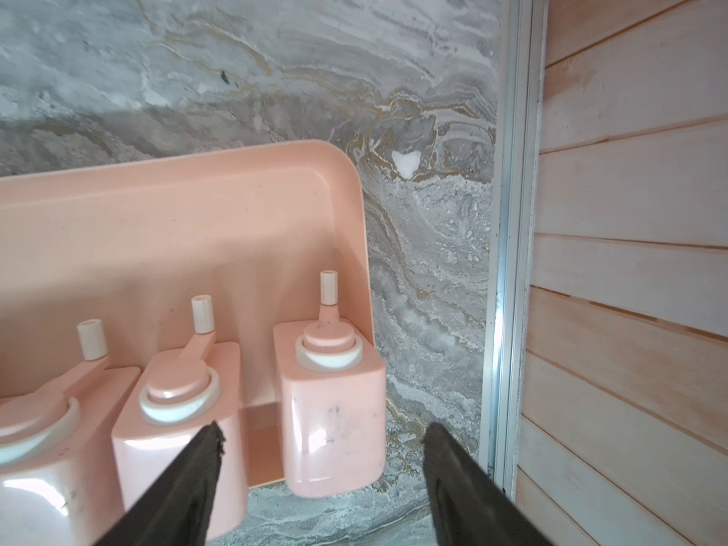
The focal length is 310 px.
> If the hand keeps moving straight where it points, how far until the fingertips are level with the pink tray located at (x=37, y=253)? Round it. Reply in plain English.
4 inches ahead.
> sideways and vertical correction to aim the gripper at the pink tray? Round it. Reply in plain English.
7 inches left and 1 inch up should do it.
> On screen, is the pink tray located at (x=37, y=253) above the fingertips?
Yes.
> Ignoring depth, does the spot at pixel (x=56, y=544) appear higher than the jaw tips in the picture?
No.
